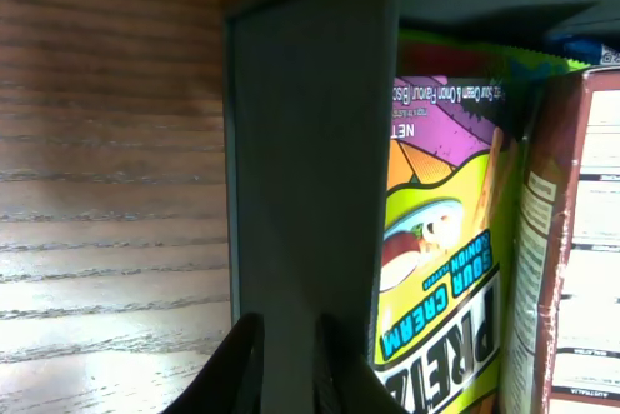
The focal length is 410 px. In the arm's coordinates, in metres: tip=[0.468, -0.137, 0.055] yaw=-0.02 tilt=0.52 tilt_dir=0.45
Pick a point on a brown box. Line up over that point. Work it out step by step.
Brown box: at (598, 250)
Where the gripper would land: (208, 245)
Error right in the image: about 0.119 m
Error up in the image: about 0.003 m
Image right, in the arm's axes = (cos(yaw), sin(yaw)) = (cos(-0.02), sin(-0.02)) = (1.000, -0.020)
Image up, in the arm's axes = (-sin(yaw), cos(yaw)) = (0.020, 1.000)
Move = error right * image right + error up * image up = 0.119 * (1.000, -0.020) + 0.003 * (0.020, 1.000) = (0.119, 0.001) m
Goal = tip + move = (0.468, -0.137) + (0.119, 0.001) = (0.587, -0.136) m
Distance to move = sqrt(0.119^2 + 0.001^2) = 0.119 m
Already lined up (within 0.02 m)? 0.119 >= 0.02, so no
